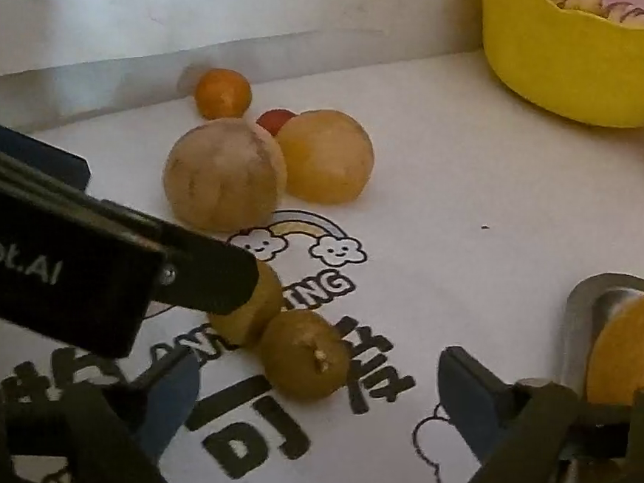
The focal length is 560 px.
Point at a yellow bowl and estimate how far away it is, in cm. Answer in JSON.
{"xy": [593, 70], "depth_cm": 33.1}
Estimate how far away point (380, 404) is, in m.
0.18
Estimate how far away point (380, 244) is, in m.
0.24
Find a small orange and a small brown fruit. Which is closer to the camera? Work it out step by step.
Small orange: at (224, 90), depth ≈ 29.3 cm
Small brown fruit: at (306, 357), depth ≈ 16.5 cm
Depths: 16.5 < 29.3
Closer: small brown fruit
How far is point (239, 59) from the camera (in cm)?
33.7
